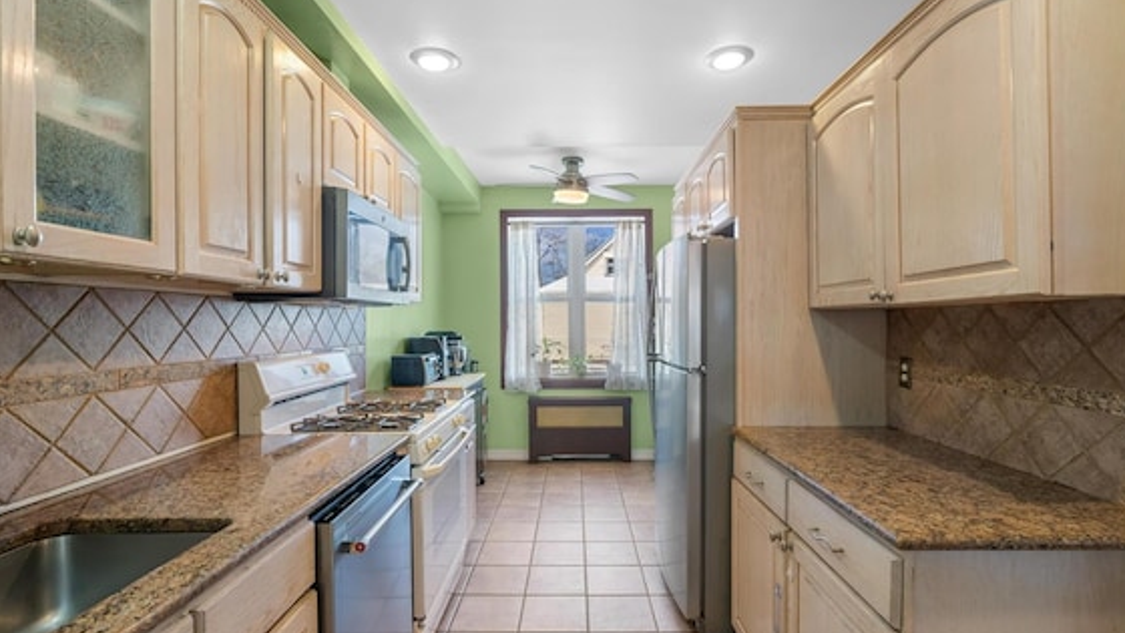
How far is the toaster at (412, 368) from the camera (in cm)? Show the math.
Endpoints: (390, 369), (439, 369)
Real size: about 31.7 cm
Size in the image = 439 - 390 = 49 px
Focal length: about 540 px
Distance = focal length * real size / size in the image = 540 * 31.7 / 49 = 349.3 cm
